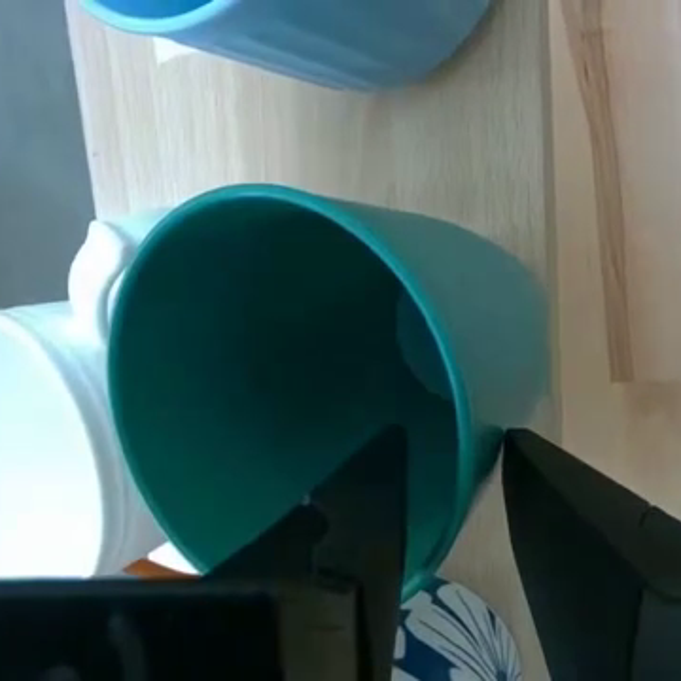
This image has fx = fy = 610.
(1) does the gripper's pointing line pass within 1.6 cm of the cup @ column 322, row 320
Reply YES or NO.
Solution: NO
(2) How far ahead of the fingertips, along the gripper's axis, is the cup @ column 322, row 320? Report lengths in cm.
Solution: About 5.9 cm
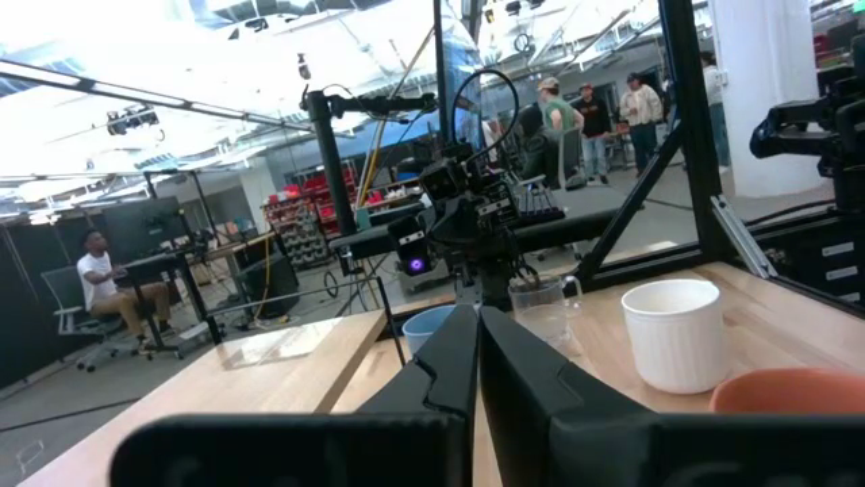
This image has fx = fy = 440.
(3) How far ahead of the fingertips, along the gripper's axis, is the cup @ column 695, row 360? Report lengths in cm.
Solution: About 20.6 cm
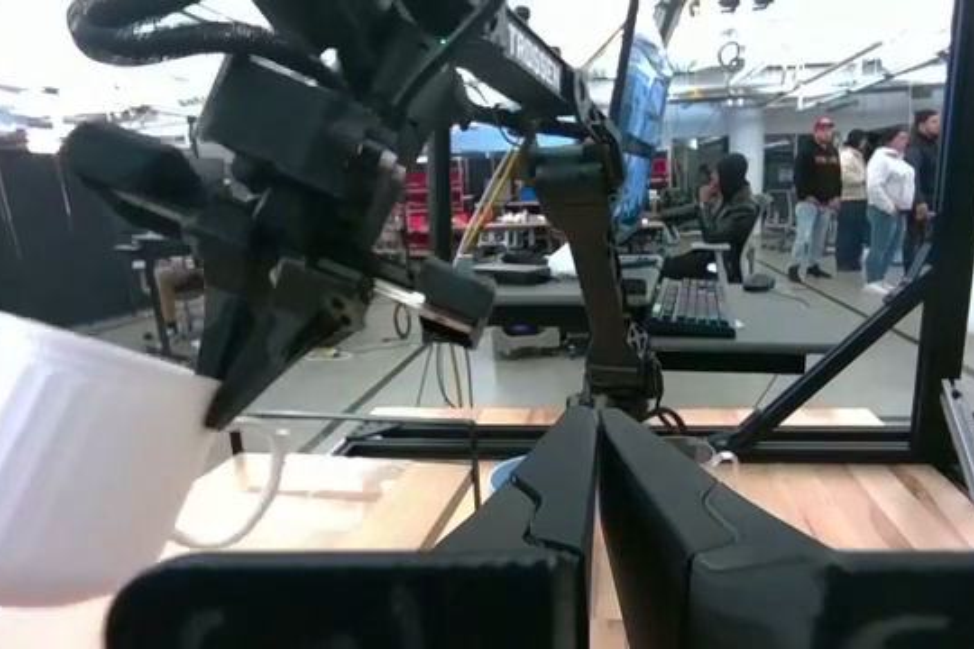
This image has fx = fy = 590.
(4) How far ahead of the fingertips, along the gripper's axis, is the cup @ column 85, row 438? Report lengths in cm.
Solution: About 8.1 cm
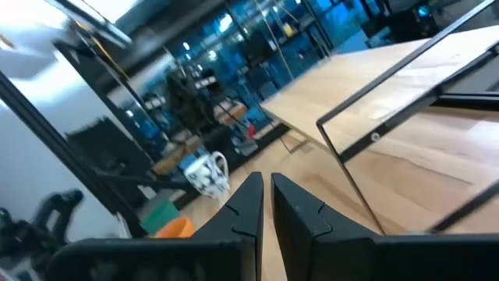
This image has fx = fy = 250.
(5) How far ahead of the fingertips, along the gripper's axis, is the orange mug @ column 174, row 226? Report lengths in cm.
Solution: About 27.0 cm
